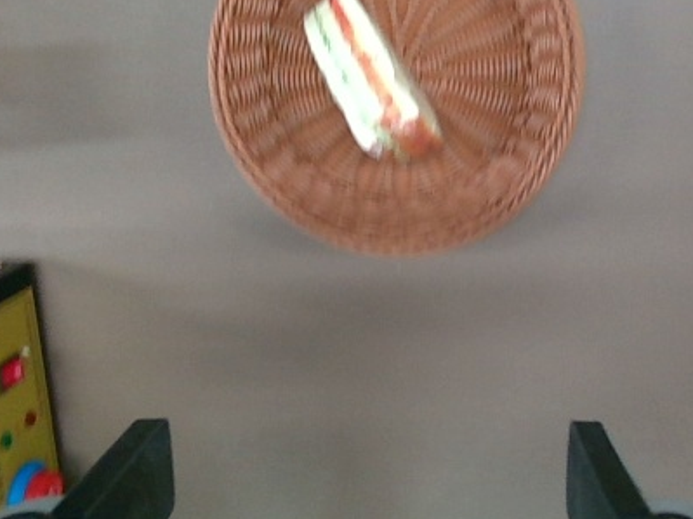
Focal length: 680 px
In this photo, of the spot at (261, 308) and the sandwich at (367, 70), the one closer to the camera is the sandwich at (367, 70).
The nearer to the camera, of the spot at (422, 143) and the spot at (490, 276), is the spot at (422, 143).
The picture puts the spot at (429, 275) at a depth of sixty-one centimetres.
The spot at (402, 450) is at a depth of sixty-six centimetres.
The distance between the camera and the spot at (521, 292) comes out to sixty-one centimetres.
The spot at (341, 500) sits sixty-nine centimetres from the camera.
